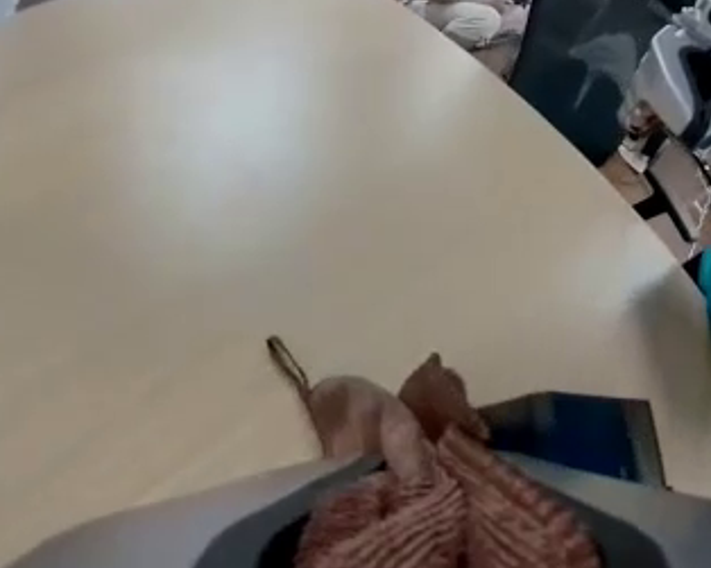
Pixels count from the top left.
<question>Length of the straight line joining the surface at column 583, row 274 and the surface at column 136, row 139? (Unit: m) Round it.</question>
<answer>0.39 metres.</answer>
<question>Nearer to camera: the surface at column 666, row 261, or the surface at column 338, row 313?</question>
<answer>The surface at column 338, row 313.</answer>
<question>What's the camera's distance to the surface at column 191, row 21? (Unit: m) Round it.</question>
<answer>0.34 metres.</answer>
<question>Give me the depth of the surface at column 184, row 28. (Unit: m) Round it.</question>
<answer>0.33 metres.</answer>
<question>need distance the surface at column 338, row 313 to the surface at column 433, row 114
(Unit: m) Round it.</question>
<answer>0.25 metres.</answer>
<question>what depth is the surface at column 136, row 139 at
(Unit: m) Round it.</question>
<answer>0.24 metres.</answer>
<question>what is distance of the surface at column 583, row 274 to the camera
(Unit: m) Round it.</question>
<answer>0.27 metres.</answer>
